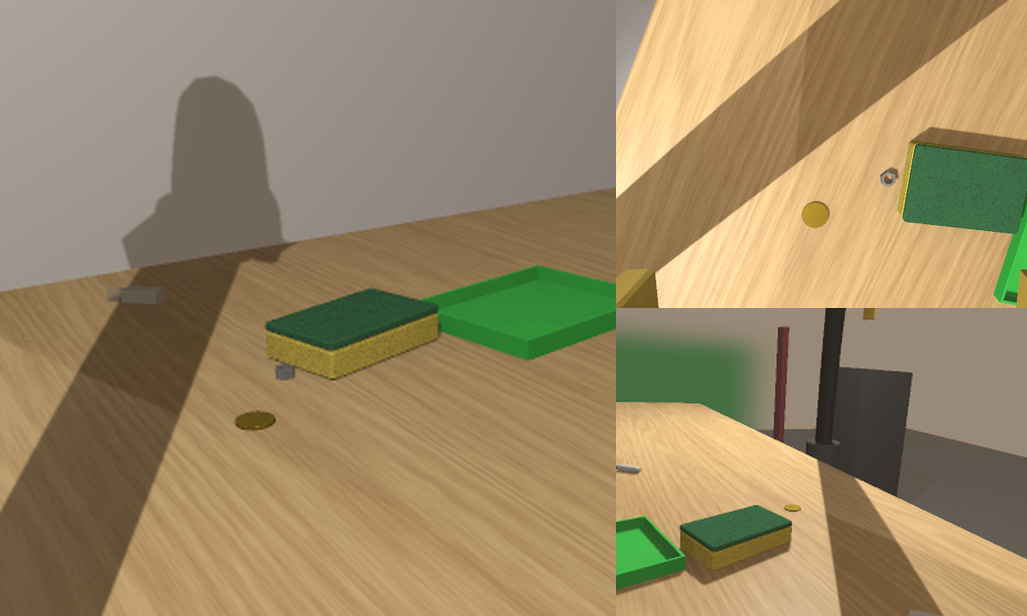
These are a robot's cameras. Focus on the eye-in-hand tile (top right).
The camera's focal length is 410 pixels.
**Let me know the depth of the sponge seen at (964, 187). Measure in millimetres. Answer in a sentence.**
The sponge seen at (964, 187) lies at roughly 358mm from the camera.

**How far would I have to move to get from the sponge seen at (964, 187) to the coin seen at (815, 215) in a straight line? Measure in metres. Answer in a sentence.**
A straight line from the sponge seen at (964, 187) to the coin seen at (815, 215) would be 0.14m long.

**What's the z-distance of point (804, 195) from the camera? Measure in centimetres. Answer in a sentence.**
In camera coordinates, point (804, 195) has a depth of 38cm.

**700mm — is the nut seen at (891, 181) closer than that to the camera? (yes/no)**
yes

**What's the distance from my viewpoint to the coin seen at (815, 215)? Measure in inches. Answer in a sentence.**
In this image, the depth of the coin seen at (815, 215) is roughly 15in.

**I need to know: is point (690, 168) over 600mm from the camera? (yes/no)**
no

